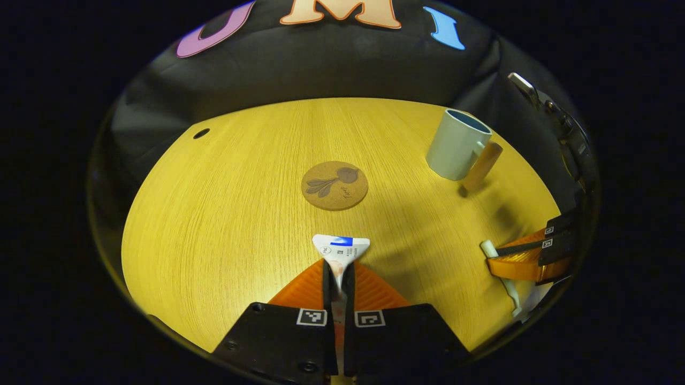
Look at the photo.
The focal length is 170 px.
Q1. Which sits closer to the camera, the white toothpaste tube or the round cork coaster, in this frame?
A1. The white toothpaste tube

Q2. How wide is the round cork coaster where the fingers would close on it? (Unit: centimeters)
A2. 9.2 cm

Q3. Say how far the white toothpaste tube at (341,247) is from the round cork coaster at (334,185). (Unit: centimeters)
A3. 10.9 cm

